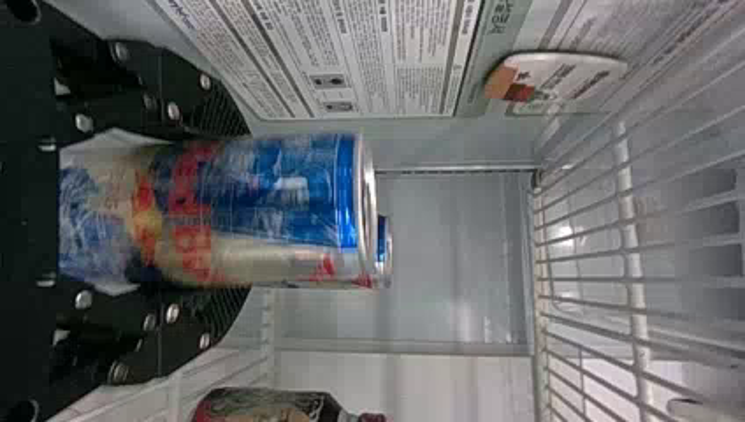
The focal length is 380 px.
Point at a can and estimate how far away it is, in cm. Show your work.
Position in the image: (239, 211)
Opposite edges: (213, 143), (220, 283)
Apparent size = sqrt((220 - 213)^2 + (283 - 143)^2) = 140 px
True size ≈ 5.1 cm
Distance = focal length * true size / apparent size = 380 * 5.1 / 140 = 13.8 cm
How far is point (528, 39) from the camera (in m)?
0.186
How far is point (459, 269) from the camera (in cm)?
41.5
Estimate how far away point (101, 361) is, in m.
0.103
